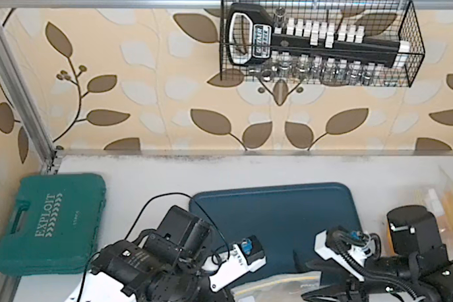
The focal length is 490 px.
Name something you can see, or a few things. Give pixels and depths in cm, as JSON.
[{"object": "black socket set holder", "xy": [253, 36], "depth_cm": 86.0}, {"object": "green plastic tool case", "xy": [53, 231], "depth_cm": 102.2}]
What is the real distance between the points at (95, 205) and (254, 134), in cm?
42.5
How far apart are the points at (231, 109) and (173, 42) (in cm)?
21.8
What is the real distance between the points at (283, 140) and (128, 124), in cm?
38.9
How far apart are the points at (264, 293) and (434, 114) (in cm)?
66.7
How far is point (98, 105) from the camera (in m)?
1.16
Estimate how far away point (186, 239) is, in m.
0.61
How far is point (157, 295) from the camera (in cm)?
55.8
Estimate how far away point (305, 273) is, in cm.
78.3
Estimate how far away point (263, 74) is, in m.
0.90
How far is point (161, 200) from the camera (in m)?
0.68
